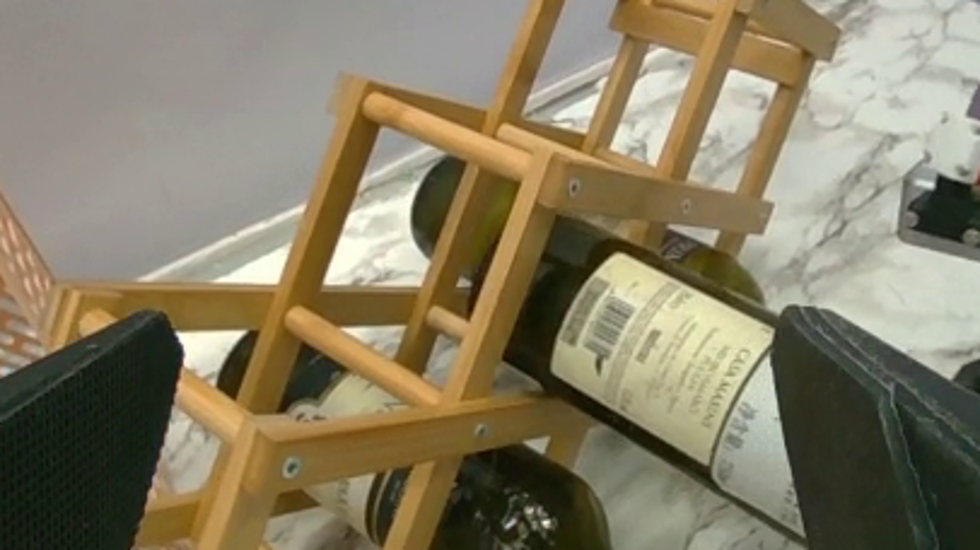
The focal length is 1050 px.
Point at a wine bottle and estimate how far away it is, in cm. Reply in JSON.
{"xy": [638, 341], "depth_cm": 40.3}
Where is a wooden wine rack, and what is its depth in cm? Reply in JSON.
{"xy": [426, 440], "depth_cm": 38.5}
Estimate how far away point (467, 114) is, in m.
0.538
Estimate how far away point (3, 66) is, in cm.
61.7
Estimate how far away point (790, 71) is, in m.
0.567
